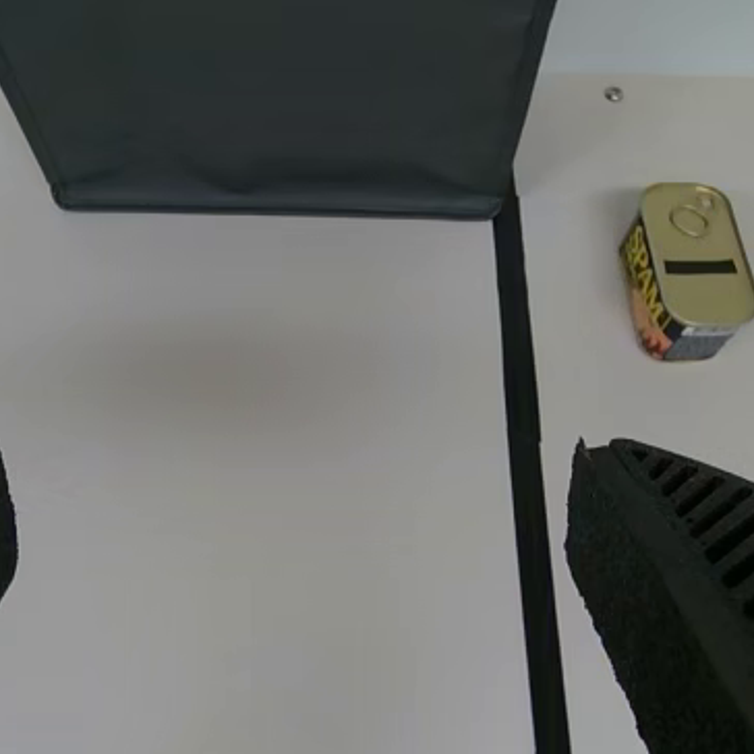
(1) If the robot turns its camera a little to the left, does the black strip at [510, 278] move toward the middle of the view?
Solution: no
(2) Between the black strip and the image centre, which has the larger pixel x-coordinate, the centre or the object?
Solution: the object
